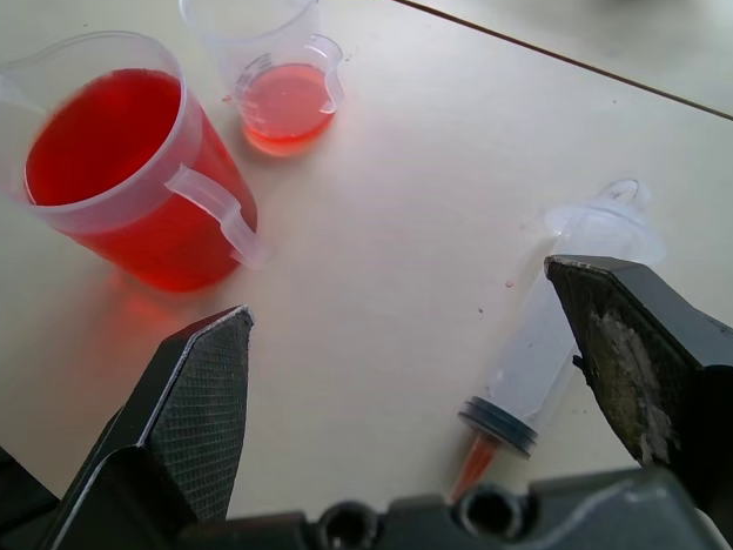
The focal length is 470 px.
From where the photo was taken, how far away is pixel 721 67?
0.981 feet

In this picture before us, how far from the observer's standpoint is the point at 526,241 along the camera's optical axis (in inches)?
9.93

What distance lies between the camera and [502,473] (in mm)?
203

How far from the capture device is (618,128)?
0.282 metres

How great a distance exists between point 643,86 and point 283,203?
24.0 centimetres

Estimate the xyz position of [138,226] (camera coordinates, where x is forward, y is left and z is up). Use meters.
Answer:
(0.193, 0.096, 0.021)

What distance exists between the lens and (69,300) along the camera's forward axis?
0.830 ft

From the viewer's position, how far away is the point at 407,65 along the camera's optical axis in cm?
30.4

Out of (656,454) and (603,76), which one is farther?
(603,76)

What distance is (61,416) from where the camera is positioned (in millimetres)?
236

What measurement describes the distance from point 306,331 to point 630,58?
27.6cm

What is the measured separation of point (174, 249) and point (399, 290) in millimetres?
113

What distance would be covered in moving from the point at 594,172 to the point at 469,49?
11.8cm

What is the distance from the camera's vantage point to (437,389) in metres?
0.222

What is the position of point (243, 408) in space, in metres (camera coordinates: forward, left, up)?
(0.091, 0.024, -0.026)

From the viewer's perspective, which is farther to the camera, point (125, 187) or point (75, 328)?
point (75, 328)

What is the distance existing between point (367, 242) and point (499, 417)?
11.2cm

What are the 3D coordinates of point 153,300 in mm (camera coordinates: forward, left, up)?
(256, 119, -14)

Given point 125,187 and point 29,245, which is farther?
point 29,245

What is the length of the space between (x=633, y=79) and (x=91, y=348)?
0.364 metres

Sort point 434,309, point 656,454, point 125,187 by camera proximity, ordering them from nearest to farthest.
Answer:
point 656,454
point 125,187
point 434,309

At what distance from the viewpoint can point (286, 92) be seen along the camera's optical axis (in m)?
0.274

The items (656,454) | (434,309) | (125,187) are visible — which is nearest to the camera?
(656,454)
